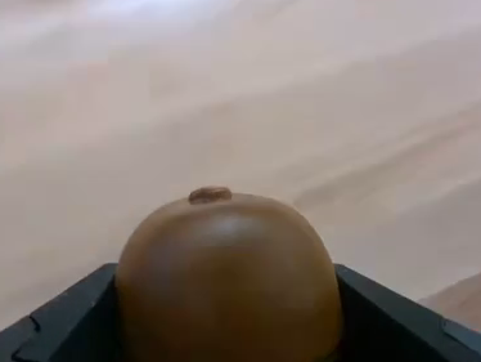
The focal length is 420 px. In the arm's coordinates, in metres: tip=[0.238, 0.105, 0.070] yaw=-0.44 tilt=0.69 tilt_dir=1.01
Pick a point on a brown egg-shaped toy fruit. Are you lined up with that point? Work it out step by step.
Brown egg-shaped toy fruit: pixel (226, 305)
Going straight down, the gripper lands at: (231, 285)
Offset right in the picture ≈ -0.007 m
Offset up in the picture ≈ -0.009 m
Picture right, in the arm's axes = (cos(yaw), sin(yaw)) = (cos(-0.44), sin(-0.44)) = (0.905, -0.426)
Picture up, in the arm's axes = (-sin(yaw), cos(yaw)) = (0.426, 0.905)
Move = offset right × picture right + offset up × picture up = -0.007 × (0.905, -0.426) + (-0.009) × (0.426, 0.905) = (-0.010, -0.005) m
Goal = tip + move = (0.238, 0.105) + (-0.010, -0.005) = (0.228, 0.100) m
Distance to move = √((-0.010)² + (-0.005)²) = 0.011 m
Lined up (within 0.02 m)? 0.011 < 0.02, so yes
